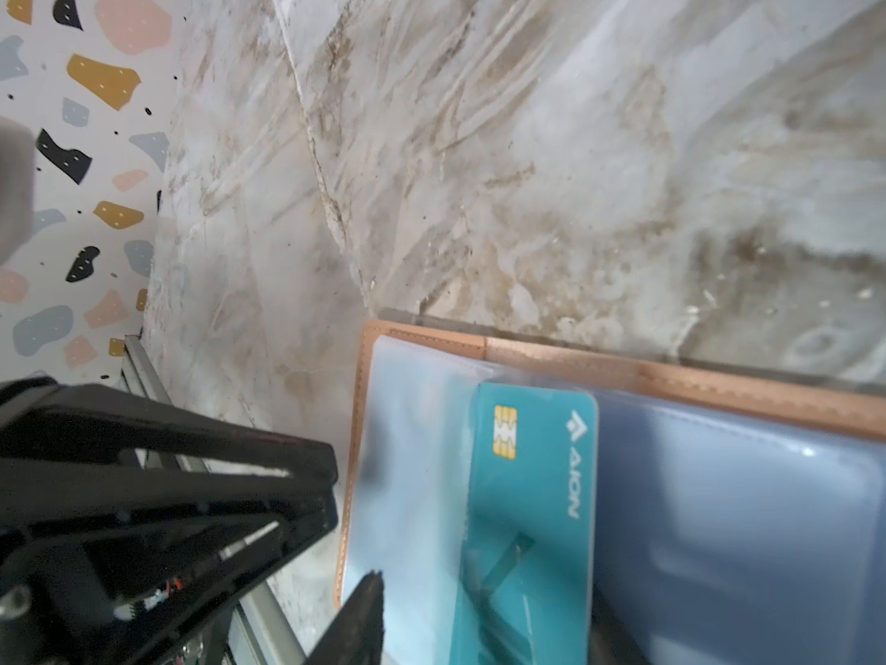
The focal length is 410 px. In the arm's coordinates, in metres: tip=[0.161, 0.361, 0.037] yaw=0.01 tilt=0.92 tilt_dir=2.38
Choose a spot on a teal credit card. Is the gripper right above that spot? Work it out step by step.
Teal credit card: at (527, 555)
Where the gripper would land: (478, 592)
Offset right in the picture ~ 0.015 m
Offset up in the picture ~ 0.011 m
Picture right, in the arm's axes = (cos(yaw), sin(yaw)) = (cos(0.01), sin(0.01)) = (1.000, 0.010)
Picture up, in the arm's axes = (-sin(yaw), cos(yaw)) = (-0.010, 1.000)
Move = offset right * picture right + offset up * picture up = 0.015 * (1.000, 0.010) + 0.011 * (-0.010, 1.000) = (0.015, 0.011) m
Target = tip + move = (0.161, 0.361) + (0.015, 0.011) = (0.176, 0.372) m
Length of the move = sqrt(0.015**2 + 0.011**2) = 0.019 m
Lined up (within 0.02 m)? 0.019 < 0.02, so yes
